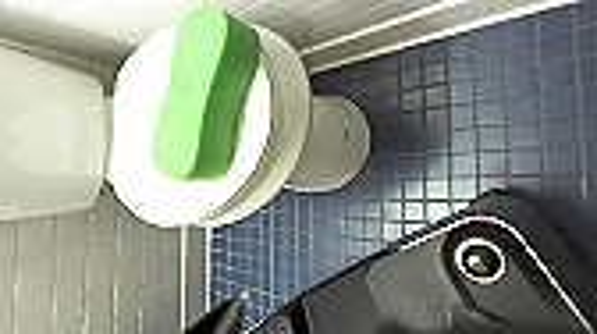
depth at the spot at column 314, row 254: 35 inches.
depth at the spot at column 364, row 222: 32 inches.
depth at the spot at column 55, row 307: 33 inches.
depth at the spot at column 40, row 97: 27 inches.
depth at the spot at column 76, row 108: 29 inches.
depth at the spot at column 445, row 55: 28 inches.
